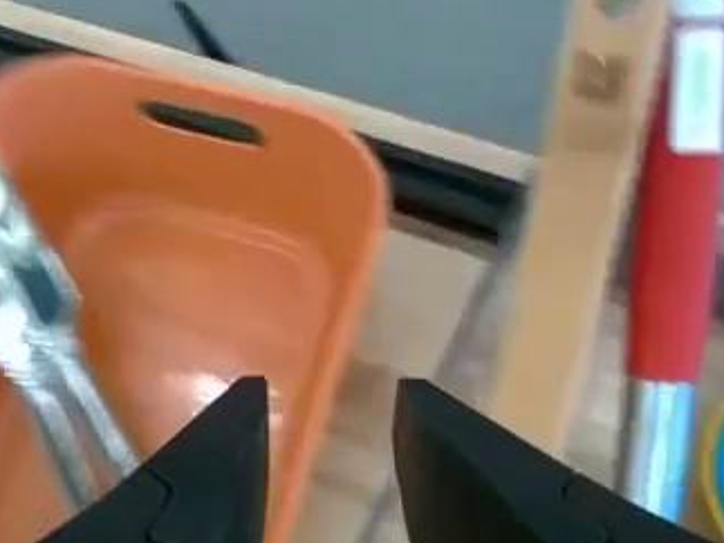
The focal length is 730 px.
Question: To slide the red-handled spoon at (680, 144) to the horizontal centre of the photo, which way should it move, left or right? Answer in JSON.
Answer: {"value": "left"}

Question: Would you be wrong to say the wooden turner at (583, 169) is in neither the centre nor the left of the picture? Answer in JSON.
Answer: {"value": "no"}

